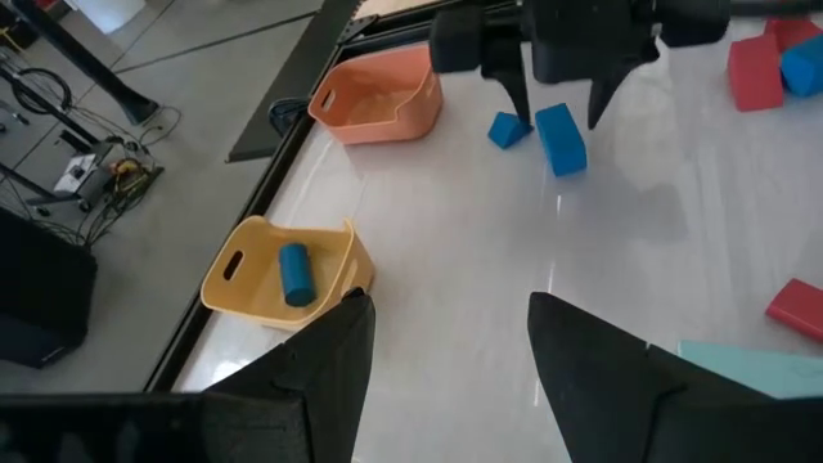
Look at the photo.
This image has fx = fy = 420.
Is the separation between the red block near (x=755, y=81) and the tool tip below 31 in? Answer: yes
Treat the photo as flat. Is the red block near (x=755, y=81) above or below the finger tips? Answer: above
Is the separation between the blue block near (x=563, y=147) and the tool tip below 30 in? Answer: yes
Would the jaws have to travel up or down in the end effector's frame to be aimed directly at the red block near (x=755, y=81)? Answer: up
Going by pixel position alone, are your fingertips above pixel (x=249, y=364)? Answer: yes
